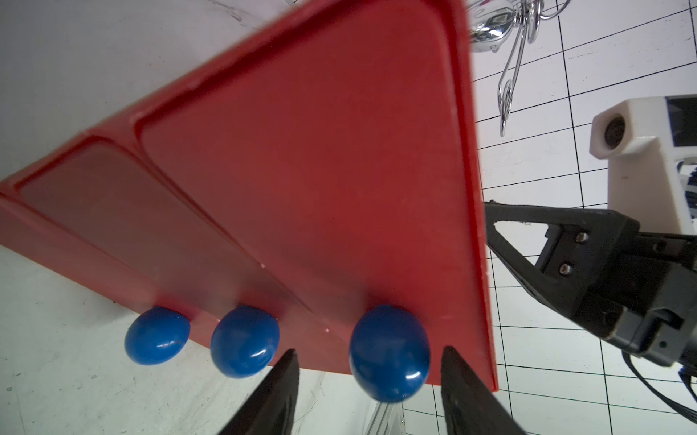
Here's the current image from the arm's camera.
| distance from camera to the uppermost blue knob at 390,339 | 8cm |
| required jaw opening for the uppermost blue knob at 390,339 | 3cm |
